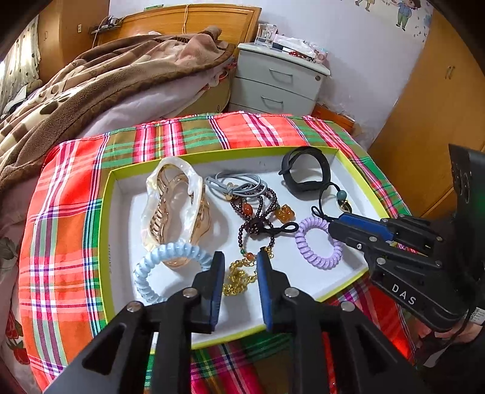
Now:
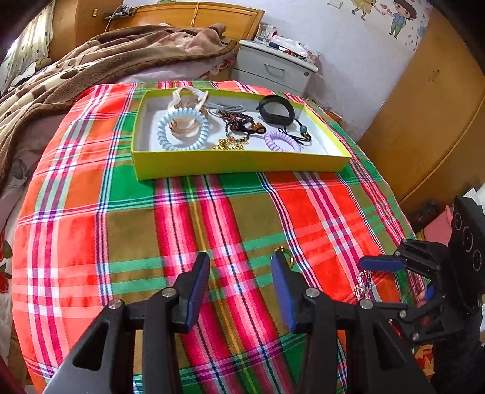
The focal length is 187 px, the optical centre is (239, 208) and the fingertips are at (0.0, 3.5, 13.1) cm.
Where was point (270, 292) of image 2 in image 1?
out of view
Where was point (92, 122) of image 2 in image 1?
[56, 222]
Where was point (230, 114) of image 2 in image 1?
[244, 201]
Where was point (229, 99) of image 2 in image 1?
[238, 161]
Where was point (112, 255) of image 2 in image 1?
out of view
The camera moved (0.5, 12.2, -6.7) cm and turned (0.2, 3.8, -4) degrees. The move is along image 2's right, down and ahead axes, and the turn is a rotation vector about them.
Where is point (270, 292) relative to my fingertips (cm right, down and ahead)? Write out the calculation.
In image 1: out of view, so can't triangulate
Depth ≈ 13.2 cm
Right of the camera ≈ 2.4 cm
Down from the camera ≈ 6.5 cm
From the fingertips = (right, down, depth) − fingertips = (2.4, 6.5, 13.2) − (0.0, 3.5, 13.1) = (2.4, 3.0, 0.1) cm
Is that point where the fingertips would close? no
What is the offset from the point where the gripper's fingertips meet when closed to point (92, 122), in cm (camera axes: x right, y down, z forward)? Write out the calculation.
In image 1: (56, 222)
Lens distortion: too large to triangulate
Depth ≈ 17.7 cm
Right of the camera ≈ -20.5 cm
Down from the camera ≈ -12.0 cm
From the fingertips = (right, down, depth) − fingertips = (-20.5, -12.0, 17.7) − (0.0, 3.5, 13.1) = (-20.5, -15.5, 4.6) cm
Is that point where the fingertips would close? no
